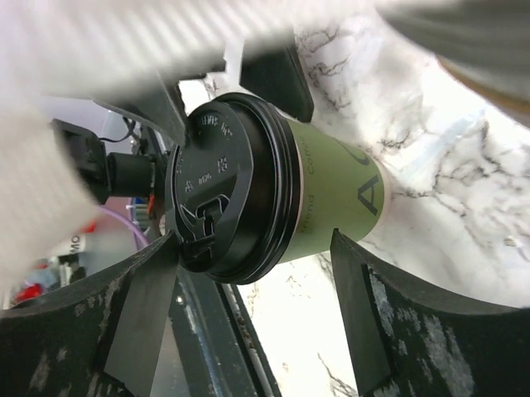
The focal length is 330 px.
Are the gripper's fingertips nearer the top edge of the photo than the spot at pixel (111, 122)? No.
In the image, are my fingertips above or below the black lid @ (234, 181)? In the image, the fingertips are below the black lid @ (234, 181).
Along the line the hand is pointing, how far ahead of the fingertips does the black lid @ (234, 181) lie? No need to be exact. Roughly 1 cm ahead of the tips.
